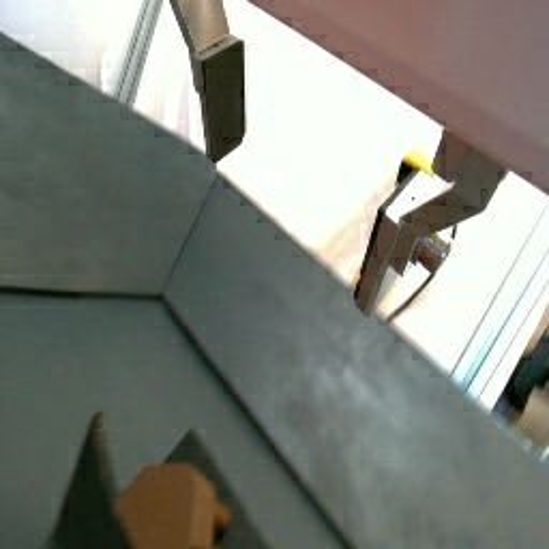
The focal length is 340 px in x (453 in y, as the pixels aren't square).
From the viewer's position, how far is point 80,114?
0.41 metres

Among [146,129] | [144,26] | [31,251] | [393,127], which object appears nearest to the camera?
[31,251]

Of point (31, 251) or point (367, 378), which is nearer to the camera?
point (31, 251)

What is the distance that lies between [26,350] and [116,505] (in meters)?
0.19

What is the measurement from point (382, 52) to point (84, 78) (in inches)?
39.46

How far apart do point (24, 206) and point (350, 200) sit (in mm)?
487

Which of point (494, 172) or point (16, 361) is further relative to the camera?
point (16, 361)

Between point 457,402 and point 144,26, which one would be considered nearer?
point 457,402

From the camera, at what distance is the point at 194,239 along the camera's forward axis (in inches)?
21.32

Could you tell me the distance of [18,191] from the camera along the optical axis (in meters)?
0.35

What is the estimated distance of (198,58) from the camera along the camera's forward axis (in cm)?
12.8

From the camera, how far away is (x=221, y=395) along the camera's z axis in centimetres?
41.3

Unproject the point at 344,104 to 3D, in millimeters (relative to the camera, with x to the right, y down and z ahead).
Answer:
(144, -246, 634)

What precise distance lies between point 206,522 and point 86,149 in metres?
0.37

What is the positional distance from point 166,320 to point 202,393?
0.11m

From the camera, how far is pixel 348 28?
7.8cm

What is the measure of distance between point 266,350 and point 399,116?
395mm

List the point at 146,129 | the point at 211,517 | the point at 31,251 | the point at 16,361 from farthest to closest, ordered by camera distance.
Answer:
the point at 146,129 → the point at 31,251 → the point at 16,361 → the point at 211,517

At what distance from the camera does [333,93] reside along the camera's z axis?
2.116 feet

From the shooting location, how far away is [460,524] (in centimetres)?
33.6

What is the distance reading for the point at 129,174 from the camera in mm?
464

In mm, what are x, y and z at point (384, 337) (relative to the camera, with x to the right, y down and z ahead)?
(155, 61, 444)

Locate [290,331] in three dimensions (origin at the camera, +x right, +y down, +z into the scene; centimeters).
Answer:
(3.0, 5.5, 45.2)
